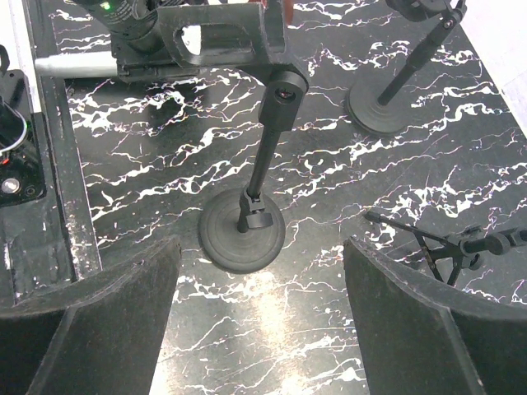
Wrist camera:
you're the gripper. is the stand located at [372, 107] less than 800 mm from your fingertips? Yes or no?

Yes.

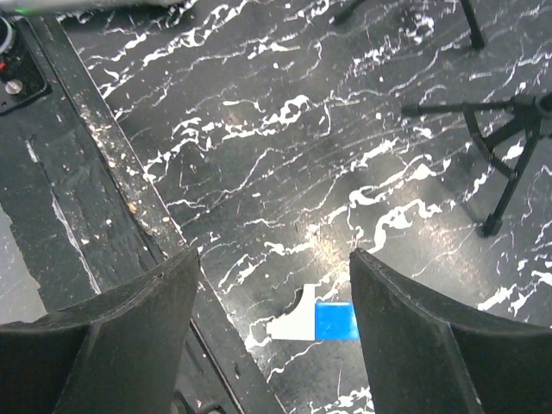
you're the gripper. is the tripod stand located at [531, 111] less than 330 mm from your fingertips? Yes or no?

Yes.

